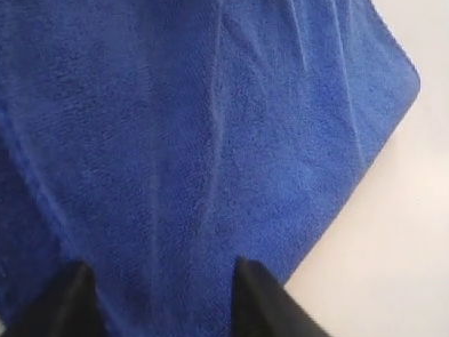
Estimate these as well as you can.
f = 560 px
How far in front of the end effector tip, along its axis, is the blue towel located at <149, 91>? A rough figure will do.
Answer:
about 7 cm
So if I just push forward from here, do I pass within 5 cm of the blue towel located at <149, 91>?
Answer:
yes
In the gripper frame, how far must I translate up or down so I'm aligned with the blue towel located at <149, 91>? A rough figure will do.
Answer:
up 3 cm
